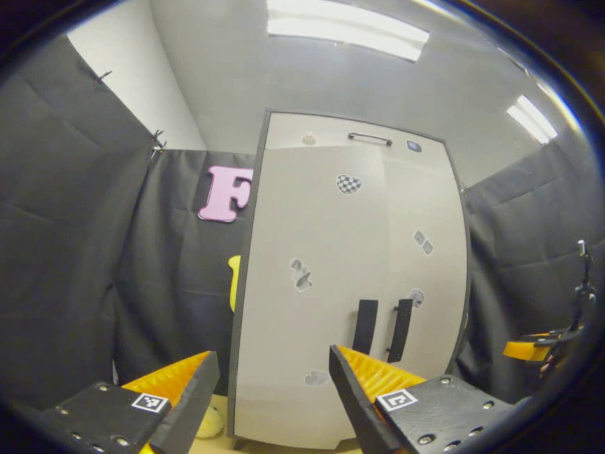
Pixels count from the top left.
spatial distance point (x=173, y=210) to point (x=319, y=189) (m): 0.77
point (x=422, y=153) depth (m): 0.53
nearest pick (point (x=417, y=277), point (x=173, y=210)): point (x=417, y=277)
